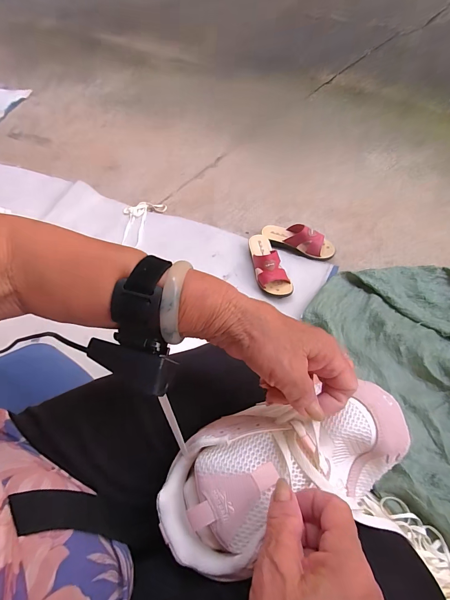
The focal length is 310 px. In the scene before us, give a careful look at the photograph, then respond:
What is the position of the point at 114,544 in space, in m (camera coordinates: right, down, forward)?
(-0.095, 0.211, 0.266)

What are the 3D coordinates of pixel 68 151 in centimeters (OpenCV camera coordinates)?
(-71.2, -67.6, 140.4)

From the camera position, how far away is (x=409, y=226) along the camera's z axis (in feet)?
3.21

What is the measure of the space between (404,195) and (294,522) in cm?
114.7

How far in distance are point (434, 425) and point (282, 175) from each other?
95.4 centimetres

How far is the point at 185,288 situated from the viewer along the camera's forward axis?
0.23 m

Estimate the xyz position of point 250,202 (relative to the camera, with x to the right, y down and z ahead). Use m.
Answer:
(0.094, -0.352, 1.120)

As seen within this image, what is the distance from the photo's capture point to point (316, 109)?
1.54 meters

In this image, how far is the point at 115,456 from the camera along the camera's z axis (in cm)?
29.9

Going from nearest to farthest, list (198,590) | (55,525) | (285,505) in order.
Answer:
1. (285,505)
2. (55,525)
3. (198,590)

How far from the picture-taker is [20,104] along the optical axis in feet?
5.63

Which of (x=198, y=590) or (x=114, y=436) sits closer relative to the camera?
(x=198, y=590)

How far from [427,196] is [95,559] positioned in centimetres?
124.8

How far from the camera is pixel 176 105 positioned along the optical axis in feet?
5.24

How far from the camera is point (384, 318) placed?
791 mm

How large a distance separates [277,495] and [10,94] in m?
2.37

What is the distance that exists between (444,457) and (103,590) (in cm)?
67.5

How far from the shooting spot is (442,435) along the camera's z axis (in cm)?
64.7

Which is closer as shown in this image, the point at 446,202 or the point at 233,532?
the point at 233,532

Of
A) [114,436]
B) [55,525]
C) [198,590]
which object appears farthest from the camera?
[114,436]

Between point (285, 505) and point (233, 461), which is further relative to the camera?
point (233, 461)

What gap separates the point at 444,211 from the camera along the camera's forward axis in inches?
39.71

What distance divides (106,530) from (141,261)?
23.3 cm
